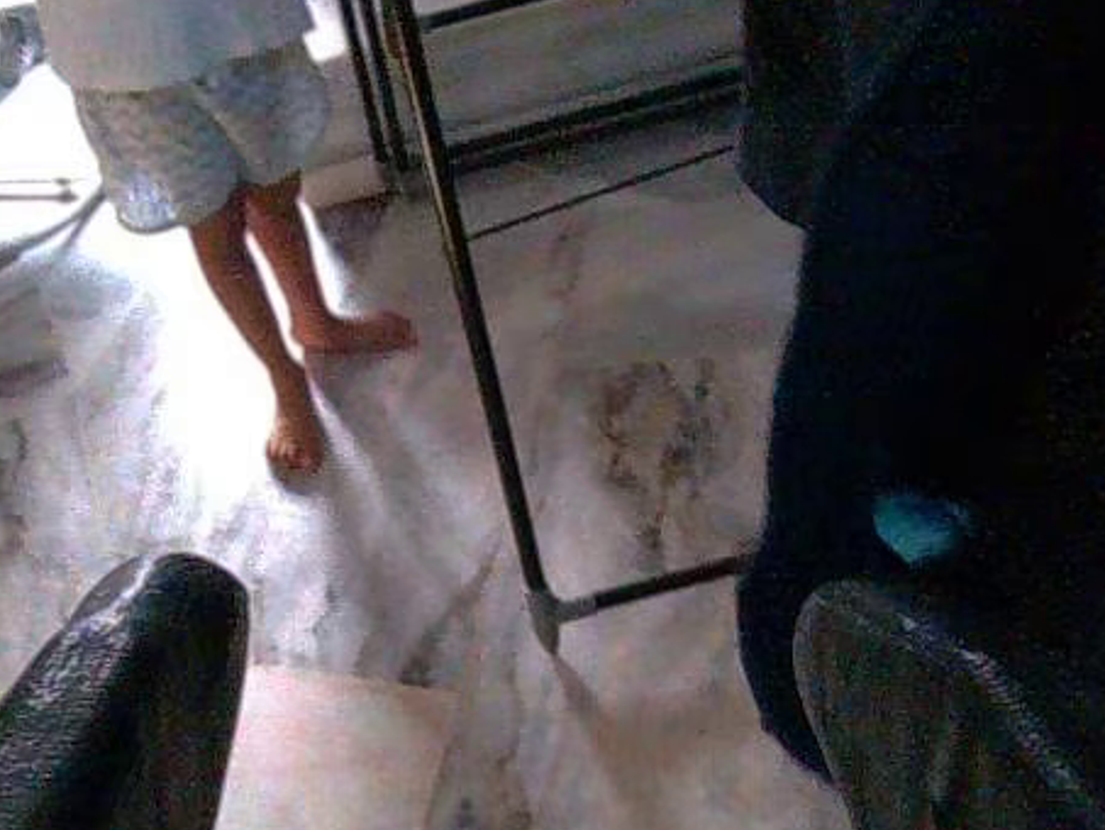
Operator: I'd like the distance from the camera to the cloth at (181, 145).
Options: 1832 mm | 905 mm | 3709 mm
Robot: 905 mm
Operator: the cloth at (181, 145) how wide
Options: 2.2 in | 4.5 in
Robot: 4.5 in
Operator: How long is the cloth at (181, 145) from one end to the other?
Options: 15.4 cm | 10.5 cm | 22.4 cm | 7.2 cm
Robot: 22.4 cm
